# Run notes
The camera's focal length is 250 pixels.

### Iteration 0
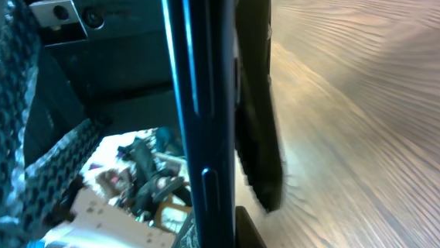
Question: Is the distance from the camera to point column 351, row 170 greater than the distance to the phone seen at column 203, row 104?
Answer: Yes

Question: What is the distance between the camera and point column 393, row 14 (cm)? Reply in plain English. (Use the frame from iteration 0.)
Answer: About 35.2 cm from the camera.

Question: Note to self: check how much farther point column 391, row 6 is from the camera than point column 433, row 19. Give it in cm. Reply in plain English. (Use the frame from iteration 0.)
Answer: The gap is 6.3 cm.


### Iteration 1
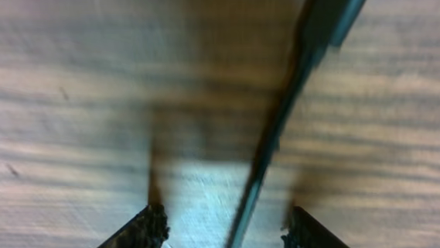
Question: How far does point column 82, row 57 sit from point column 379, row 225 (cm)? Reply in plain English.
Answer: Straight line: 12.5 cm.


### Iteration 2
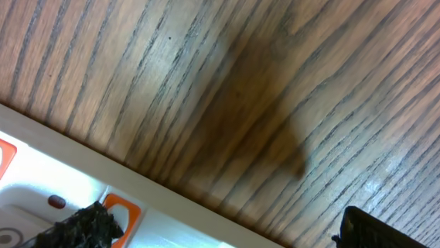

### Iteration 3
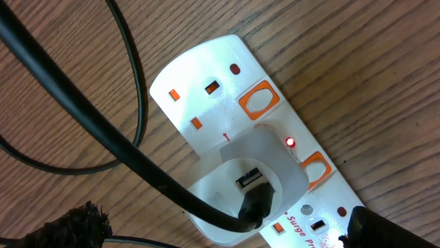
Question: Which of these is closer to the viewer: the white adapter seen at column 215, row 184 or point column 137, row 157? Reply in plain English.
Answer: Point column 137, row 157 is closest.

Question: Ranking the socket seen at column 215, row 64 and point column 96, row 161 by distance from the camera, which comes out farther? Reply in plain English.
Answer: It's point column 96, row 161.

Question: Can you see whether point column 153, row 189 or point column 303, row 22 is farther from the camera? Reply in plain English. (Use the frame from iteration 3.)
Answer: It would be point column 153, row 189.

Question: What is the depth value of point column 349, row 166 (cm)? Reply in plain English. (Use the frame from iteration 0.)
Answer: It's 34.1 cm away.

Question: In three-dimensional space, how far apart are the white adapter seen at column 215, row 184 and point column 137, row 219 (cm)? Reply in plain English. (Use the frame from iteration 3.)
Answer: About 12.3 cm apart.

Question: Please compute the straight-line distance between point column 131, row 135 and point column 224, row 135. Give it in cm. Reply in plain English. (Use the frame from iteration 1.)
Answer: 3.0 cm

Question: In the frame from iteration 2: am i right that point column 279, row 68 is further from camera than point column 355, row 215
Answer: Yes

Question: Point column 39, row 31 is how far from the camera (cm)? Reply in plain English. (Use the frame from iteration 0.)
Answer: It's about 9.5 cm away.

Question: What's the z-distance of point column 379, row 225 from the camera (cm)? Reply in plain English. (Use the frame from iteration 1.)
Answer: I'd estimate 10.1 cm.

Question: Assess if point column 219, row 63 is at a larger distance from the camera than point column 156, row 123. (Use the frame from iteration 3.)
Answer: No

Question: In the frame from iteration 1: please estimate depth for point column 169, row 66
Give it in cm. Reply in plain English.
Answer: That's 7.3 cm.

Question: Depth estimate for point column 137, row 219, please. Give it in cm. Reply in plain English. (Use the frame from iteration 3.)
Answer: 21.7 cm.

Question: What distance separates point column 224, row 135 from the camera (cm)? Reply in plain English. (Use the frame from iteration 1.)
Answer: Roughly 8.3 cm from the viewpoint.

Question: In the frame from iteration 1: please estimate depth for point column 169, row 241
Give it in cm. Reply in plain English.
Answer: I'd estimate 10.4 cm.

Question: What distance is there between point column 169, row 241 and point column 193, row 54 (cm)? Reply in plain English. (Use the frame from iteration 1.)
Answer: My estimate is 7.7 cm.

